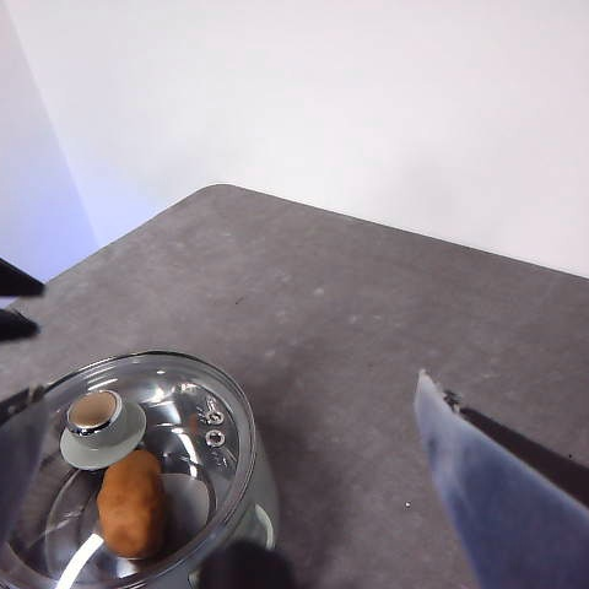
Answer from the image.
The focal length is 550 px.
<question>The gripper should line up with the lid seen at column 189, row 405; which way should it move sideways?</question>
<answer>left</answer>
<question>The potato seen at column 130, row 501 to the right of the gripper?</question>
<answer>no</answer>
<question>Would the gripper's fingertips be past the lid seen at column 189, row 405 after a 8 inches push forward?</question>
<answer>no</answer>
